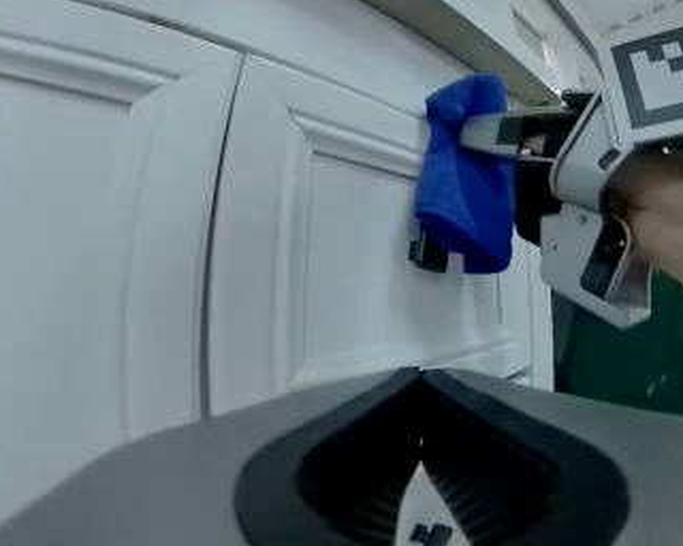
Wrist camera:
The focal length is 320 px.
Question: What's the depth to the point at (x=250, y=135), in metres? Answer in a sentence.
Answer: Along the camera's viewing axis, the point at (x=250, y=135) is 0.168 metres out.

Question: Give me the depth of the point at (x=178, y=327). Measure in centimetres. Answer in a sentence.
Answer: Looking through the camera, the point at (x=178, y=327) is about 15.2 centimetres away.

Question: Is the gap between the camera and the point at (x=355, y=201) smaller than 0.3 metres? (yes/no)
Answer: Yes

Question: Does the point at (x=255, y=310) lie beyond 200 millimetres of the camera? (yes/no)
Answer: No

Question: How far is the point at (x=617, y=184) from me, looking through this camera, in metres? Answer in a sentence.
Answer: The distance between the lens and the point at (x=617, y=184) is 0.122 metres.

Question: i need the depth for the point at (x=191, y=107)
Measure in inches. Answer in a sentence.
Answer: From the viewpoint of this photo, the point at (x=191, y=107) is 6.0 inches away.

